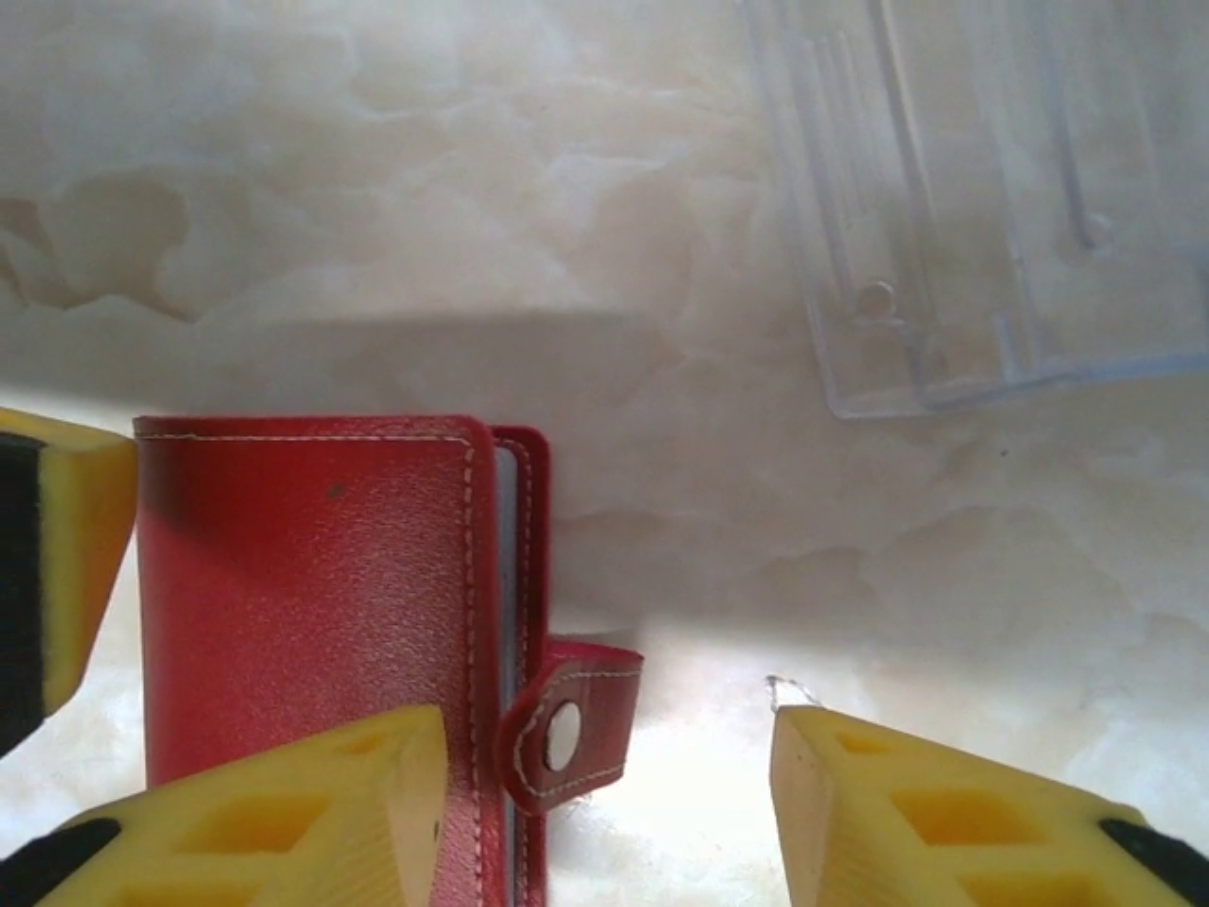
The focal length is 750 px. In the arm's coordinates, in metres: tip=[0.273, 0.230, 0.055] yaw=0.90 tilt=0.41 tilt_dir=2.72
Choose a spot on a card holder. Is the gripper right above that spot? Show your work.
Card holder: pixel (310, 588)
Going straight down, the gripper lands at: (628, 660)
Error right in the image ≈ -0.047 m
Error up in the image ≈ 0.015 m
Image right, in the arm's axes = (cos(yaw), sin(yaw)) = (cos(0.90), sin(0.90)) = (0.622, 0.783)
Image up, in the arm's axes = (-sin(yaw), cos(yaw)) = (-0.783, 0.622)
Move = error right × image right + error up × image up = -0.047 × (0.622, 0.783) + 0.015 × (-0.783, 0.622) = (-0.041, -0.027) m
Goal = tip + move = (0.273, 0.230) + (-0.041, -0.027) = (0.232, 0.203) m
Distance to move = √((-0.041)² + (-0.027)²) = 0.049 m
Lined up (within 0.02 m)? 0.049 ≥ 0.02, so no
